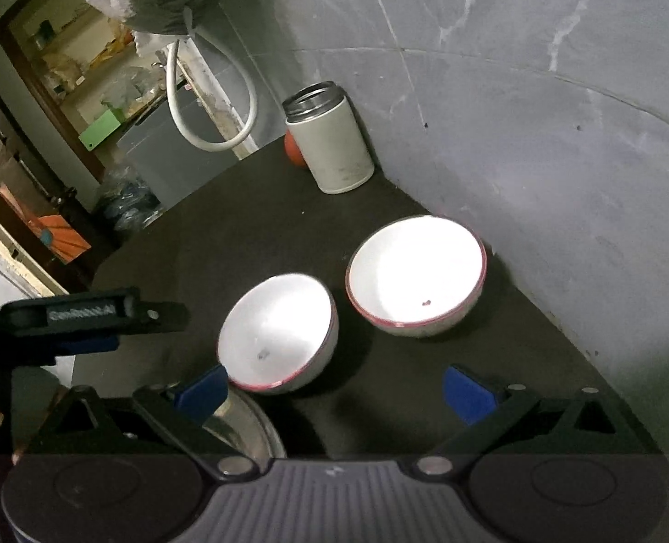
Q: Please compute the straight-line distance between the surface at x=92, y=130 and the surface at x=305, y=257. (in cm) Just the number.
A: 185.2
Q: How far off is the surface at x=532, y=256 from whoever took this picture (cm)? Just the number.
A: 16.3
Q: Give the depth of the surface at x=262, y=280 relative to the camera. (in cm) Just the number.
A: 29.8
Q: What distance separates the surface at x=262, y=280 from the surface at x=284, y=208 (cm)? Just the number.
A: 10.4
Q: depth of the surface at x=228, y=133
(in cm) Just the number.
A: 73.1
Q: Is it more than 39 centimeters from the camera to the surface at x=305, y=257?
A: nope
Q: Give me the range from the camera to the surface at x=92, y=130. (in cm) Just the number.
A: 139.0
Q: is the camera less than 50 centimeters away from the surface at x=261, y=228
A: yep
